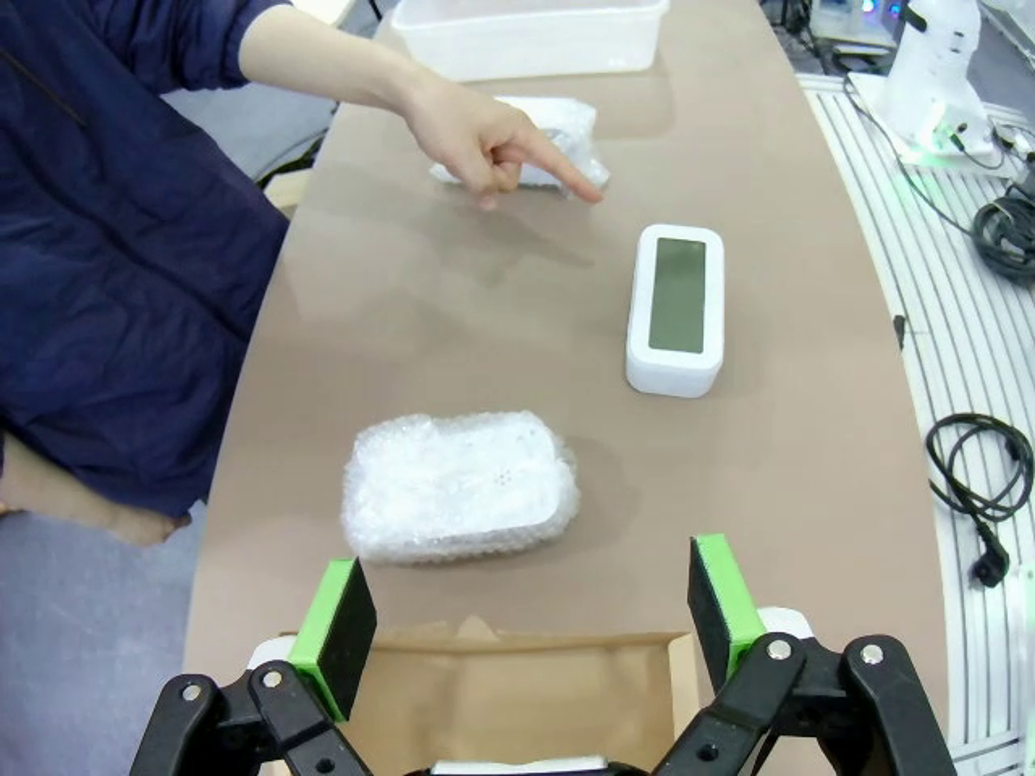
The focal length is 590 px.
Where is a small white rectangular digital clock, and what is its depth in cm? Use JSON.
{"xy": [676, 330], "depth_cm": 42.0}
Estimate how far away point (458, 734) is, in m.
0.352
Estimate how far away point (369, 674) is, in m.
0.377
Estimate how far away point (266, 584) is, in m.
0.420
